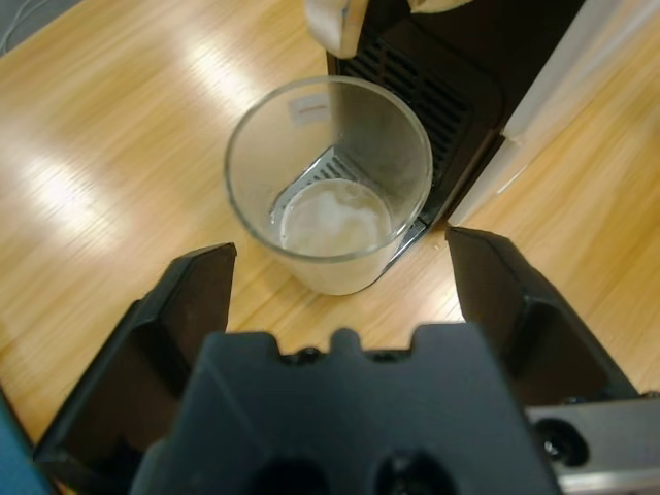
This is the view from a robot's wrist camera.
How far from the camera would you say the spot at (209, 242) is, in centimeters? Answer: 21.3 centimeters.
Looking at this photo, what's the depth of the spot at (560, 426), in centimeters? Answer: 4.9 centimeters.
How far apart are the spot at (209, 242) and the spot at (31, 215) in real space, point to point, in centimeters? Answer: 14.3 centimeters.
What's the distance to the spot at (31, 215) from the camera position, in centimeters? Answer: 22.5 centimeters.
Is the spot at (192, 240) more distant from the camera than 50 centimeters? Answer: No.
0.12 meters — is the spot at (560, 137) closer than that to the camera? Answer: No.
